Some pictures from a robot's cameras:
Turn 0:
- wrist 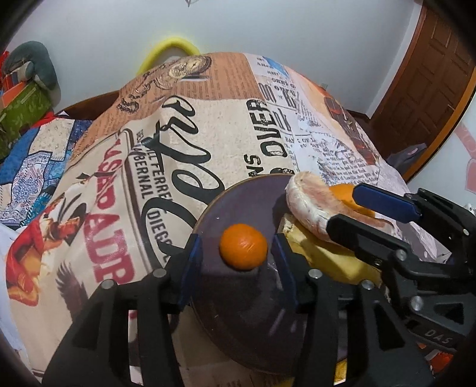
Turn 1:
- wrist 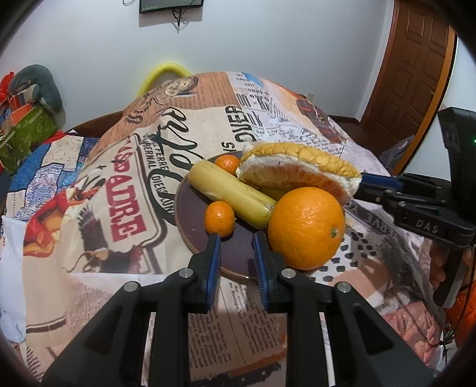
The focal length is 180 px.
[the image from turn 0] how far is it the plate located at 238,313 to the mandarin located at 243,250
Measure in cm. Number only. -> 5.2
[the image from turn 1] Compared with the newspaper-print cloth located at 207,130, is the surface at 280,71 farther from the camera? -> yes
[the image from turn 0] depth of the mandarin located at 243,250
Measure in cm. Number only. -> 11.3
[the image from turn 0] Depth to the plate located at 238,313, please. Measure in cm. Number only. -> 11.6
